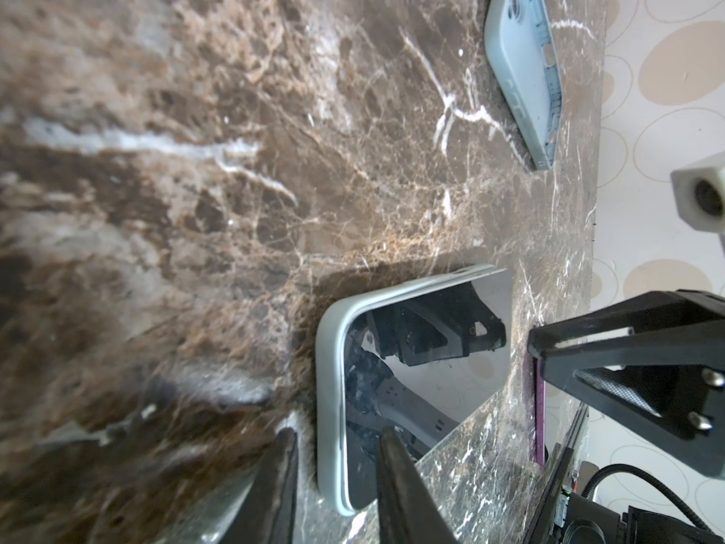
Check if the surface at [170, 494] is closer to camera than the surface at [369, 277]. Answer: yep
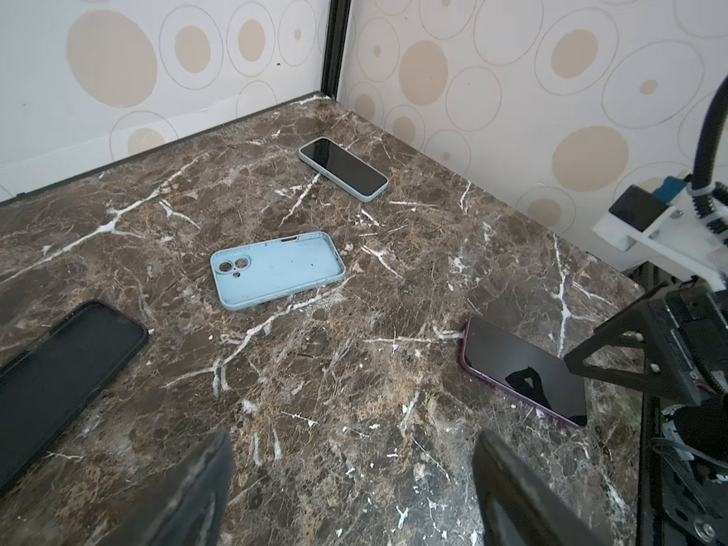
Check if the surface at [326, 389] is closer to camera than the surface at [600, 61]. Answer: yep
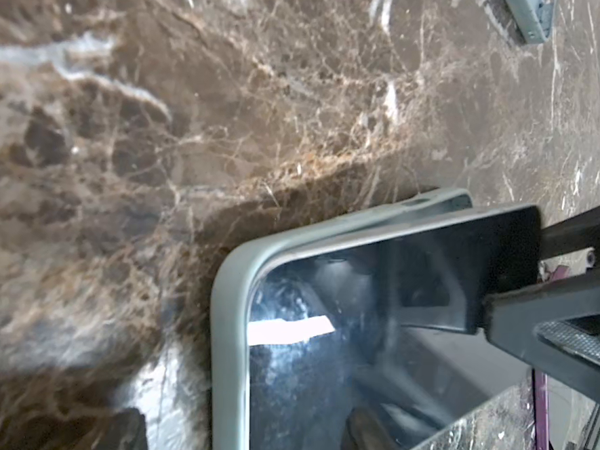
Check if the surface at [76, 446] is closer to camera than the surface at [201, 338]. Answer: yep
